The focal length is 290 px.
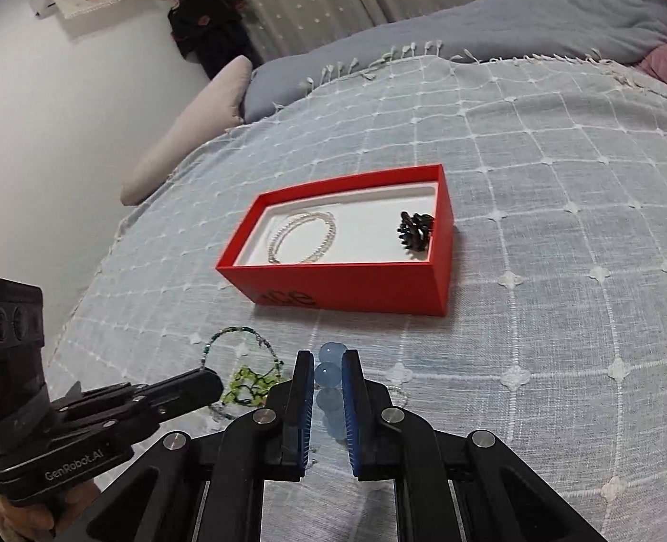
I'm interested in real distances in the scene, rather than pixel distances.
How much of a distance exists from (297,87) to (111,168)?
50.86 inches

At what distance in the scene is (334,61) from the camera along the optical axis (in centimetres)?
61.9

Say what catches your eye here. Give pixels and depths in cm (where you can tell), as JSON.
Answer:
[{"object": "light blue bead bracelet", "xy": [330, 377]}, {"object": "multicoloured bead chain", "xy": [237, 337]}, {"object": "grey checked blanket", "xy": [566, 234], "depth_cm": 17.2}, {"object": "pearl bracelet", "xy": [304, 237]}, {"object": "dark beaded bracelet", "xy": [414, 230]}, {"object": "green bead bracelet", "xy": [248, 385]}]

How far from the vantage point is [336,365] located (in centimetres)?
12.2

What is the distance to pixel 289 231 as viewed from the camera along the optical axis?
0.254 meters

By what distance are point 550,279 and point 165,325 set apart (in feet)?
1.321

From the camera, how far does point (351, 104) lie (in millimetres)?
524

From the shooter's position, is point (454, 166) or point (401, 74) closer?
point (454, 166)

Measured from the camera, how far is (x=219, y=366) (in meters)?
0.245

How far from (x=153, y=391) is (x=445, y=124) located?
1.343 ft

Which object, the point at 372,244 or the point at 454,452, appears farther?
the point at 372,244

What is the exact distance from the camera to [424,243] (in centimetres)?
17.4

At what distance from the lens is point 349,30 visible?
5.299ft

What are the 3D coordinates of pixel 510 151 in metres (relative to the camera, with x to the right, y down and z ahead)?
(0.186, -0.129, 0.252)

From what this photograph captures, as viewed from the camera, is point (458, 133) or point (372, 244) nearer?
point (372, 244)

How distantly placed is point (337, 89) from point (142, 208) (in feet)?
2.128

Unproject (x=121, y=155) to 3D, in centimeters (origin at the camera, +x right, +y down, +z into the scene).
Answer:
(-123.1, -69.4, 129.8)

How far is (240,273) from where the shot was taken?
0.227 m
